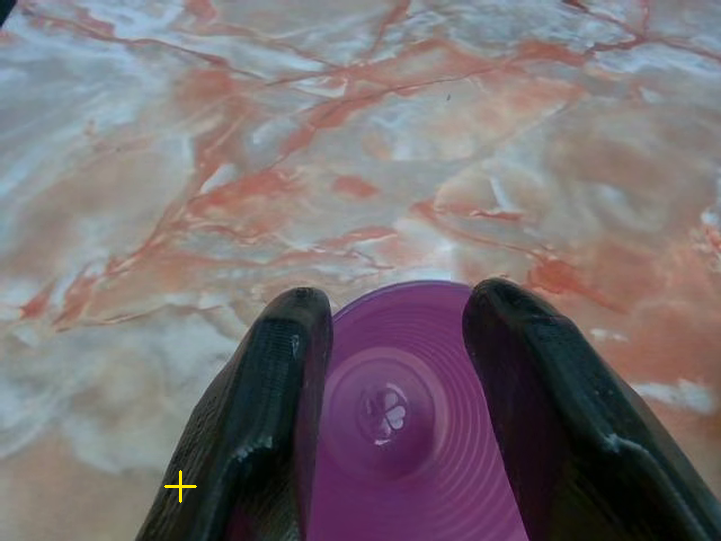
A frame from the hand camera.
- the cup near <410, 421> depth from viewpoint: 15.8 cm
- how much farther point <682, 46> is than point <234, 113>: 10.4 cm
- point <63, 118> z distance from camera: 29.1 cm
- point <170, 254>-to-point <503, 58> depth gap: 14.3 cm
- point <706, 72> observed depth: 38.1 cm
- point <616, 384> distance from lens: 6.2 cm
